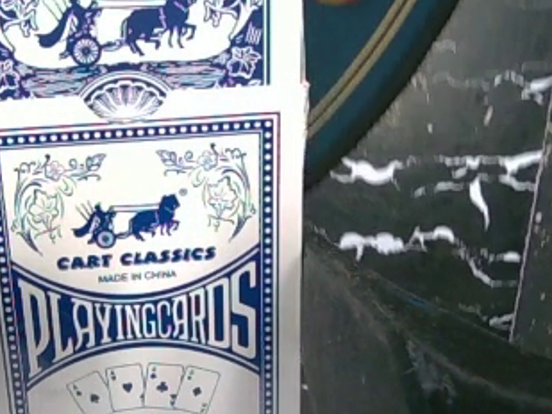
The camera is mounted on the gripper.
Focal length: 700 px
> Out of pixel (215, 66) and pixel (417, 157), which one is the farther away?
Pixel (417, 157).
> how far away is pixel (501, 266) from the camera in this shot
350mm.
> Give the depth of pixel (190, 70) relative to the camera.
120mm.
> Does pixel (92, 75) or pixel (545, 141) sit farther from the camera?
Pixel (545, 141).
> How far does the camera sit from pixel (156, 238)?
129mm.
